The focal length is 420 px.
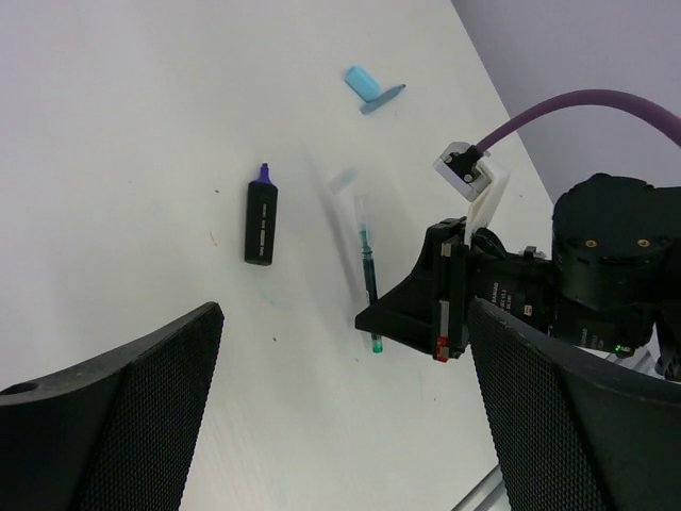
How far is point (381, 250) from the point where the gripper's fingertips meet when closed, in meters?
0.299

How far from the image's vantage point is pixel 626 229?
0.204m

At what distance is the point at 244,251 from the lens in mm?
357

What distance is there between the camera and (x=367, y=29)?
57.5 cm

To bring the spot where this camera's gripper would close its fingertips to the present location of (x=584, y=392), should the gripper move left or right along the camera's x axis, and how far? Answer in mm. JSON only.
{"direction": "right", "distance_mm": 45}

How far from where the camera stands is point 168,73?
1.234ft

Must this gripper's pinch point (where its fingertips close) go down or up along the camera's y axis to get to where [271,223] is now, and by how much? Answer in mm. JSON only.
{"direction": "up", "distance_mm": 49}

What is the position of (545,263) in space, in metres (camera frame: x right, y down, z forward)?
(0.137, 0.004, 0.285)

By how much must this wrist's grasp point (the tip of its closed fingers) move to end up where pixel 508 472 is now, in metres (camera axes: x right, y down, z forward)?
(0.046, 0.040, -0.037)

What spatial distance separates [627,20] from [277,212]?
624 mm

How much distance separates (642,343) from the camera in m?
0.245

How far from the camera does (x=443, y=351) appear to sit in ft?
1.007

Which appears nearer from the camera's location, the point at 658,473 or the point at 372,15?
the point at 658,473

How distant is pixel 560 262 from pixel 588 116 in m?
0.585

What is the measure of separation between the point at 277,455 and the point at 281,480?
0.060 feet

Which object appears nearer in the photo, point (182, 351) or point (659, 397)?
point (659, 397)

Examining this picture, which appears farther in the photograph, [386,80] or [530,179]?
[530,179]

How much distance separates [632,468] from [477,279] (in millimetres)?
235

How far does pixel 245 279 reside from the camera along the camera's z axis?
0.350 m

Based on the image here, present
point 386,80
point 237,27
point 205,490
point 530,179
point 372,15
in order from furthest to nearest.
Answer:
point 530,179 → point 372,15 → point 386,80 → point 237,27 → point 205,490

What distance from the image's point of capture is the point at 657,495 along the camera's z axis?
6.2cm

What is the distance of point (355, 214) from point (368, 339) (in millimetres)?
131

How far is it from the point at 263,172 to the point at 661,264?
0.999 ft

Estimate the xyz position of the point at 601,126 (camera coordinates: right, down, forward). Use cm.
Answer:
(41.9, -21.5, 67.6)

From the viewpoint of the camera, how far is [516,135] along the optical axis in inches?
27.82

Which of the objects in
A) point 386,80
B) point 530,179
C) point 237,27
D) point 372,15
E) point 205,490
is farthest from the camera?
point 530,179

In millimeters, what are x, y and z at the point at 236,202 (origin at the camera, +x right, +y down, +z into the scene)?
(-97, -48, 370)
